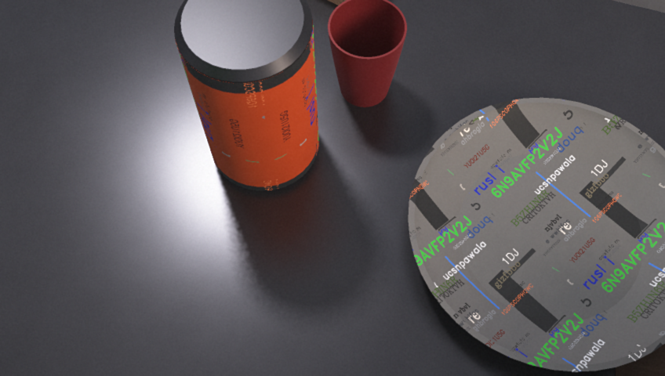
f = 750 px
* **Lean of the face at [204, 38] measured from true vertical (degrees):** 90°
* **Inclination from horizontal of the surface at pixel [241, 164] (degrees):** 90°
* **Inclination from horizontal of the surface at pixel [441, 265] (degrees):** 28°
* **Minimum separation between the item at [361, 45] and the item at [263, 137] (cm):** 2.0 cm
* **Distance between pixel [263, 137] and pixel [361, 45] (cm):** 11.7 cm
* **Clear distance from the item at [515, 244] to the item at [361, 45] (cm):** 4.7 cm
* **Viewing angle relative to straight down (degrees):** 26°
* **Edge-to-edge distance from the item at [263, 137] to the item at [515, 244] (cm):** 6.2 cm
